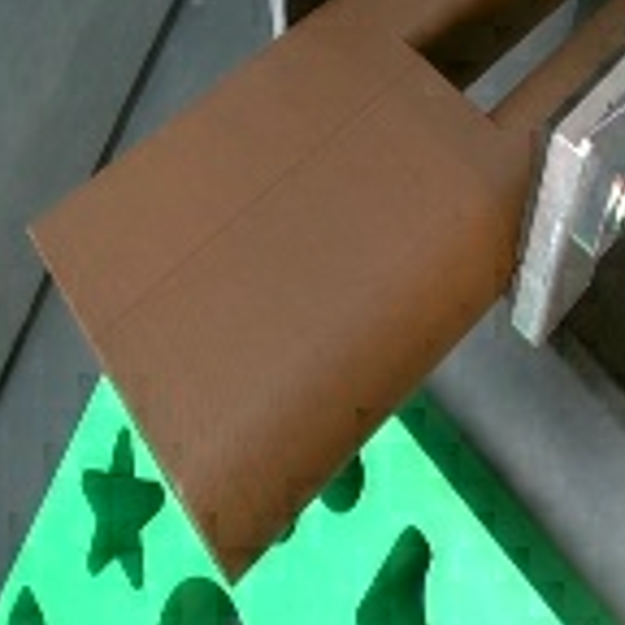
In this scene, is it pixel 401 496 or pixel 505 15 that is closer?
pixel 505 15

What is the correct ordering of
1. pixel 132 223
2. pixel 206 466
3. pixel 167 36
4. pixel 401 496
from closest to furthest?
pixel 206 466 < pixel 132 223 < pixel 401 496 < pixel 167 36

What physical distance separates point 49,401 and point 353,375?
14.46 inches

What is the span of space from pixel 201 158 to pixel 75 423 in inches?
12.68

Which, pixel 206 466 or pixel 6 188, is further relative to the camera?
pixel 6 188

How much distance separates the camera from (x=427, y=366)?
0.422 ft

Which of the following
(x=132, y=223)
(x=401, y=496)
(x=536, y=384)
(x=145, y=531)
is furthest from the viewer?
(x=145, y=531)

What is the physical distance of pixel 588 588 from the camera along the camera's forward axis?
0.253 meters

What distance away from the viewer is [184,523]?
30.7 centimetres

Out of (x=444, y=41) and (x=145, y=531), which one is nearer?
(x=444, y=41)

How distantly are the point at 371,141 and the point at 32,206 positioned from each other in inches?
13.64

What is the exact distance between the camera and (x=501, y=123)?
0.138 metres

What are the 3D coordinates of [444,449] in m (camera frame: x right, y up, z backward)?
(0.052, -0.040, -0.264)

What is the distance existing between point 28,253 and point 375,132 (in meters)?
0.356

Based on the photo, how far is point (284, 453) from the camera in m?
0.115

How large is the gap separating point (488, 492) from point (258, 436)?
0.171 metres

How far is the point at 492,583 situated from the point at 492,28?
0.140 m

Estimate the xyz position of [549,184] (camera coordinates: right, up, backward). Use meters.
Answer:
(0.041, 0.017, -0.114)

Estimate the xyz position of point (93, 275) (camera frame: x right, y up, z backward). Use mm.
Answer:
(-40, 5, -128)

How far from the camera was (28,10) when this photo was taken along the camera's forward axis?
395 mm

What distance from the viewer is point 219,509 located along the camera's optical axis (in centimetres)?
11.0

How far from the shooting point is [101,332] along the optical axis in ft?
0.403

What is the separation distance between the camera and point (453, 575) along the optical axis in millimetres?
237
